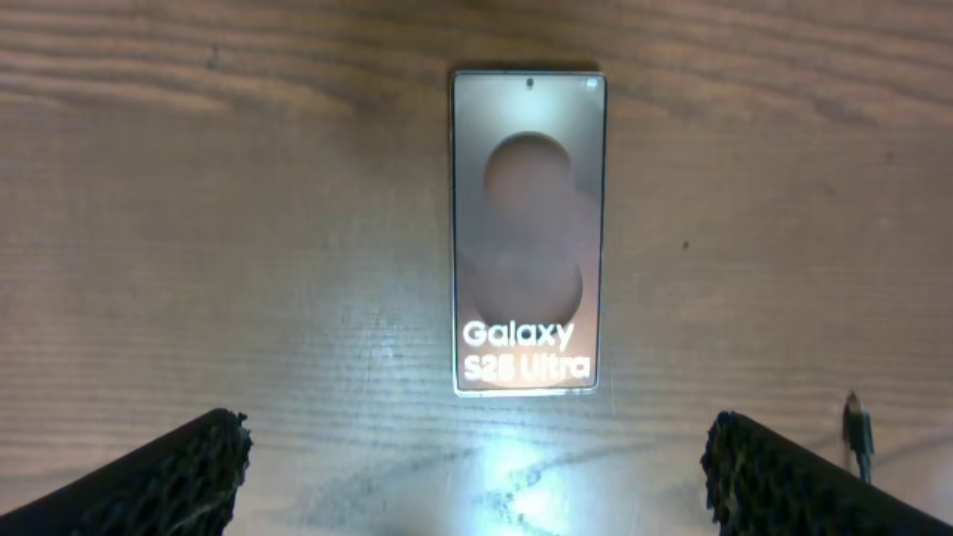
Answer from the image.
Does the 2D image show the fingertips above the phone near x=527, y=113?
no
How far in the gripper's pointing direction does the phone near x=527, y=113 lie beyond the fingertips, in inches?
6.8 in
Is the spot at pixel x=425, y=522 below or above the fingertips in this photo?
below
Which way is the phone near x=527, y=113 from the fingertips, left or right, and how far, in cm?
2.3 cm right
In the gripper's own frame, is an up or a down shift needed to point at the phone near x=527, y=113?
up
